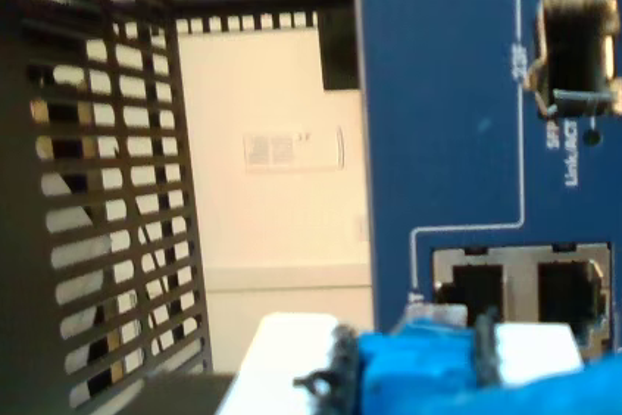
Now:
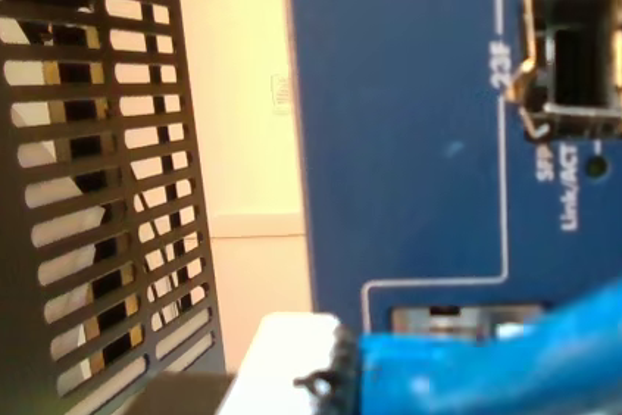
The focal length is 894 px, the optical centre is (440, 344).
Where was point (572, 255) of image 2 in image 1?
[574, 205]
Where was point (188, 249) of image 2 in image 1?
[182, 282]
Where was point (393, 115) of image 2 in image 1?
[438, 99]
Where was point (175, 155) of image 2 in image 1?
[171, 193]
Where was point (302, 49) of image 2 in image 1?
[369, 48]
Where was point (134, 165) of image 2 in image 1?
[138, 200]
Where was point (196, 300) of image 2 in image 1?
[188, 331]
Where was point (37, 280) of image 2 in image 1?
[55, 298]
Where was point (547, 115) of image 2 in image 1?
[555, 98]
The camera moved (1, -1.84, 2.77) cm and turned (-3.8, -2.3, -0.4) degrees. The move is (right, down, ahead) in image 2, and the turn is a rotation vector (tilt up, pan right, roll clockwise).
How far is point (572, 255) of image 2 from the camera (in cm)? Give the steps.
Match in image 1: (574, 205)
Lens distortion: small
Without the rotation = (574, 205) rotated by (3.8, 2.3, 0.4) degrees = (614, 143)
Shift in y = 143 - 255 = -112 px
Pixels from centre = 143 - 344 = -201 px
Depth = (focal length × move down - pixels from centre × move ahead) / shift = (894 × (-1.84) - (-201) × 2.77) / (-112) = (-1644.96 - (-556.77)) / (-112) = -1088.19 / (-112) = 9.7 cm
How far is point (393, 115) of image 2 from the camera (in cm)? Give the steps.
Match in image 1: (438, 99)
Lens distortion: small
Without the rotation = (438, 99) rotated by (3.8, 2.3, 0.4) degrees = (476, 34)
Shift in x = 476 - 393 = 83 px
Pixels from centre = 476 - 440 = 36 px
Depth = (focal length × move right - pixels from centre × move ahead) / shift = (894 × 1 - 36 × 2.77) / 83 = (894 - 99.72) / 83 = 794.28 / 83 = 9.6 cm
